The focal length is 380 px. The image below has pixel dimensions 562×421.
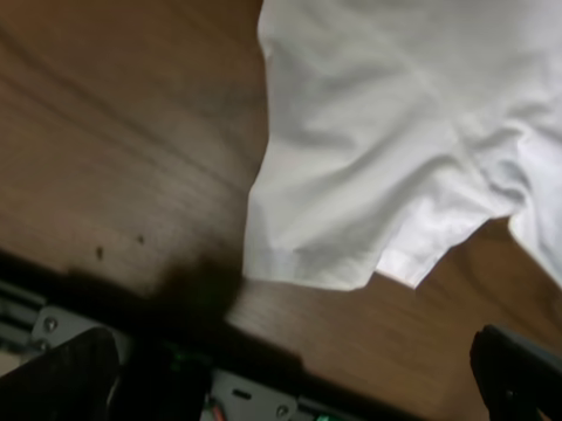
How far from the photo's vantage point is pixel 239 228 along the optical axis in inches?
10.87

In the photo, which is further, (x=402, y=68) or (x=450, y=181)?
(x=450, y=181)

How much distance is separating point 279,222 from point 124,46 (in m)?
0.150

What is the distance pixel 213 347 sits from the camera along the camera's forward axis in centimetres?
31.0

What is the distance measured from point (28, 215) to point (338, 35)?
24.3 cm

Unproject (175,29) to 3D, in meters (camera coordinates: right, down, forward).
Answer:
(-0.064, -0.110, 0.233)

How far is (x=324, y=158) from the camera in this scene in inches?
10.22

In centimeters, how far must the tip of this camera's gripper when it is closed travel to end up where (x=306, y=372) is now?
24.7

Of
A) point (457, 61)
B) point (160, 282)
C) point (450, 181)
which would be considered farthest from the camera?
point (160, 282)

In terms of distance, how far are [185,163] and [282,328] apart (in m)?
0.149

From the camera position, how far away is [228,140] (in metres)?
0.255

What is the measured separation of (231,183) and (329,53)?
0.107 metres

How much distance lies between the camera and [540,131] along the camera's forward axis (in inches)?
10.01

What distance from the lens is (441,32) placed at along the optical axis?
0.234 meters

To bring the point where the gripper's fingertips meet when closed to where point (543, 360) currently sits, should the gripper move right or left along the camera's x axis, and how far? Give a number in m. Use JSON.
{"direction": "right", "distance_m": 0.048}

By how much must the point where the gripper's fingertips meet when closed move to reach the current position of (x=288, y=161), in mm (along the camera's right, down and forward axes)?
(2, -67, 165)

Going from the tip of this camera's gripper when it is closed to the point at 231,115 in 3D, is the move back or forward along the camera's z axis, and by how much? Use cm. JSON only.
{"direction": "forward", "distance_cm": 15.5}

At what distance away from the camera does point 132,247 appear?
0.919ft

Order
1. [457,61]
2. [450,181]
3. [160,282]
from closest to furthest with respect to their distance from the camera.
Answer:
[457,61], [450,181], [160,282]

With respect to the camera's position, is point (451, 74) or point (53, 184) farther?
point (53, 184)

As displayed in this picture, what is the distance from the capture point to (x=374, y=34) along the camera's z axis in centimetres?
23.5

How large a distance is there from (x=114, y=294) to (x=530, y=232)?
319 millimetres

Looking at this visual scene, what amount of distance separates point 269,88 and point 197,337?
0.654ft

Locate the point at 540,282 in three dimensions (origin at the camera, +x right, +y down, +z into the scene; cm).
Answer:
(20.8, 5.8, 29.3)

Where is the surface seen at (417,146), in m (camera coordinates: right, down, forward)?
(0.094, -0.044, 0.257)

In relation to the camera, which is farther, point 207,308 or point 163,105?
point 207,308

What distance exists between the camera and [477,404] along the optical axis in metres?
0.333
